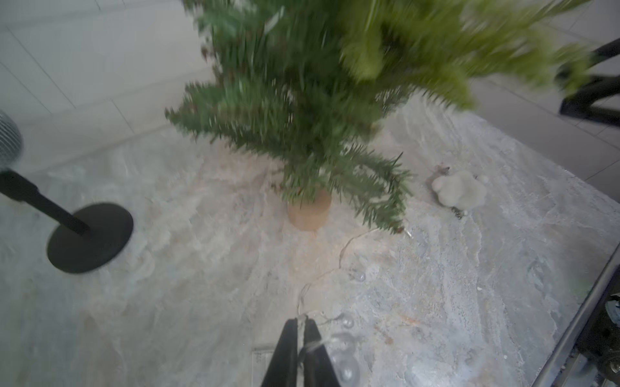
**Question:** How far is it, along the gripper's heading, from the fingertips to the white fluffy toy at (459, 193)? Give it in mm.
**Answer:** 310 mm

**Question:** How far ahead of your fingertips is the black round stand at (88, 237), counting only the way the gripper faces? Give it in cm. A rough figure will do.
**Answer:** 22 cm

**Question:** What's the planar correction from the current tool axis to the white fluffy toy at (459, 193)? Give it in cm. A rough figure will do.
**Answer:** 30 cm right, then 8 cm down

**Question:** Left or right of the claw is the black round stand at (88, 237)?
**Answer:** left

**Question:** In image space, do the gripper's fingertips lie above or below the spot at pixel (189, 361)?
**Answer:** above

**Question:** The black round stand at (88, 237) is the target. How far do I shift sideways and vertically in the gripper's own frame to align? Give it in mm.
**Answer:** 331 mm left, then 108 mm down

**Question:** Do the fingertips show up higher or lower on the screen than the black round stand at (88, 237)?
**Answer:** lower

